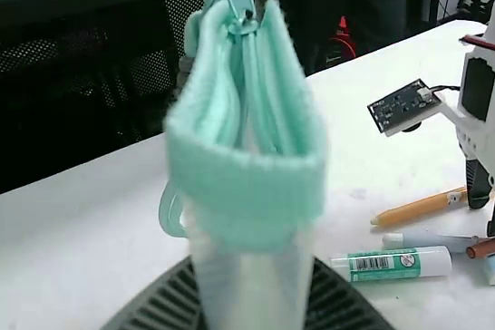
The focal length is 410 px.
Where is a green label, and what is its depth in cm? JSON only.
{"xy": [386, 265], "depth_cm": 27.9}
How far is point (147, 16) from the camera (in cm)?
49.2
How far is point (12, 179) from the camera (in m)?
0.548
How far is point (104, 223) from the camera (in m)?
0.369
